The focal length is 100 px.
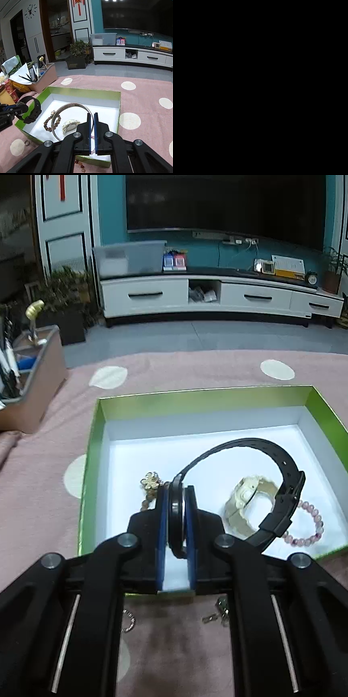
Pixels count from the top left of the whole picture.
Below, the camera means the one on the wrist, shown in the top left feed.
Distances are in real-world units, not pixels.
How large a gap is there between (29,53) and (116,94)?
334.4 centimetres

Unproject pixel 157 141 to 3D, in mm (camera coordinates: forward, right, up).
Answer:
(176, 194, -152)

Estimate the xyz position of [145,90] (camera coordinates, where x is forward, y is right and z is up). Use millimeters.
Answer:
(370, 265, -17)

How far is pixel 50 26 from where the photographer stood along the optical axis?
329.0cm

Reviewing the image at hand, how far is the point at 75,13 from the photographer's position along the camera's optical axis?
164.2cm

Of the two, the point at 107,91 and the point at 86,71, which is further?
the point at 86,71

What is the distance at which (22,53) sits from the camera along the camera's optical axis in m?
3.140

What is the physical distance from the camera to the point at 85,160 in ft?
0.483

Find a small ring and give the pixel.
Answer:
(26,143)

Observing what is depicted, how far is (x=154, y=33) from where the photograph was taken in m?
1.344

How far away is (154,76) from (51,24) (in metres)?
4.206

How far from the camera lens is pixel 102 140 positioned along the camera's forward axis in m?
0.072

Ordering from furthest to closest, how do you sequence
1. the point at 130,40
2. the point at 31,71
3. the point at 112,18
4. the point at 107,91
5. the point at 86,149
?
the point at 130,40, the point at 112,18, the point at 31,71, the point at 107,91, the point at 86,149

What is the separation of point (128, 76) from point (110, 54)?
56.2 centimetres

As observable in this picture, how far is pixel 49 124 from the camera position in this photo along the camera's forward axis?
0.953 feet

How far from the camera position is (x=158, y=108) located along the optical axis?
0.891ft

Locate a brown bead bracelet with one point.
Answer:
(48, 124)

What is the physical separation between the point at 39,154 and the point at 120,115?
280 mm

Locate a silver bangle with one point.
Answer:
[63, 114]

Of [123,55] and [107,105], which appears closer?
[107,105]
